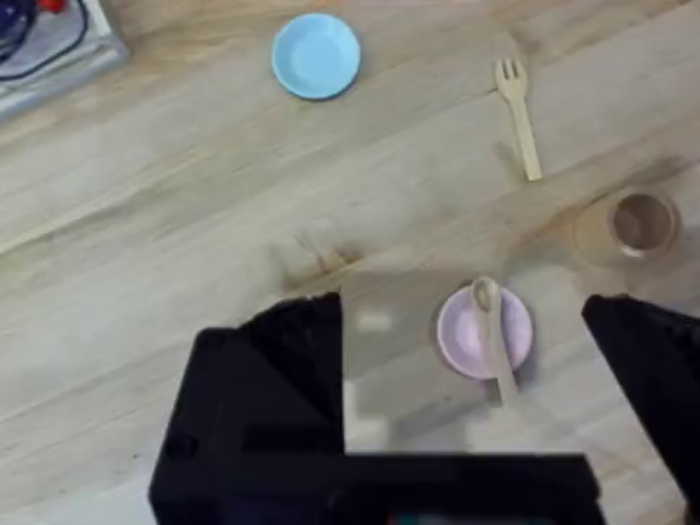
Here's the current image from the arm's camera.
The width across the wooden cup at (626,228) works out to 5 cm.
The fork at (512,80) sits 48 cm from the camera.
